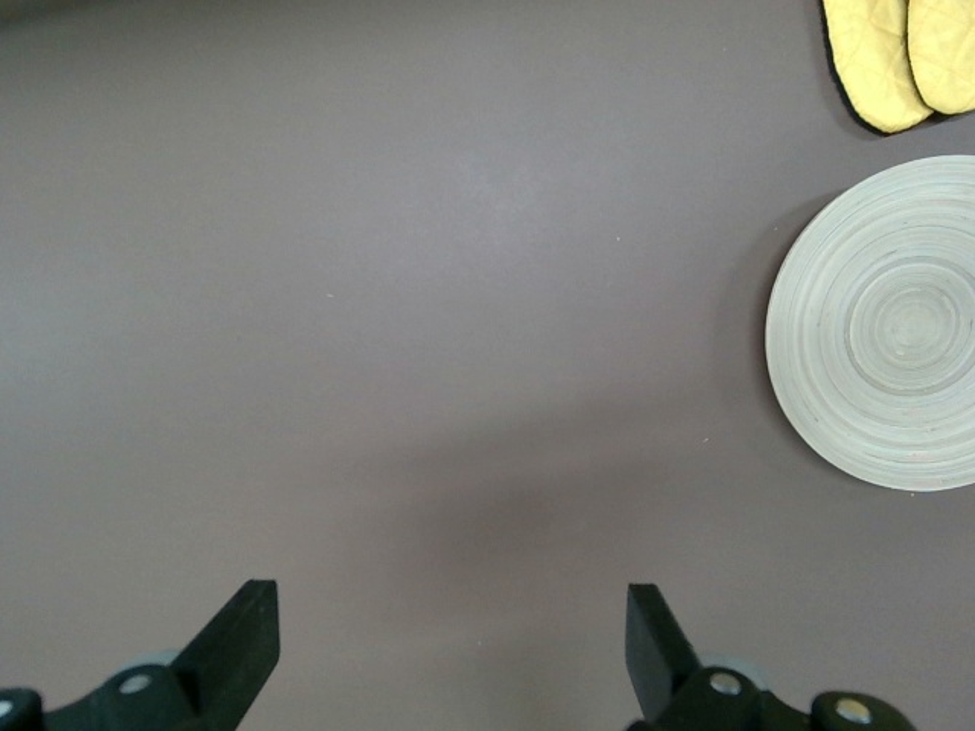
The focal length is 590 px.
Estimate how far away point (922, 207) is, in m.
0.526
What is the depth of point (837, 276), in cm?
53.6
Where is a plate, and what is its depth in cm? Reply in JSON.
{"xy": [872, 305], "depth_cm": 54.2}
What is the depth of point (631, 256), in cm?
55.5
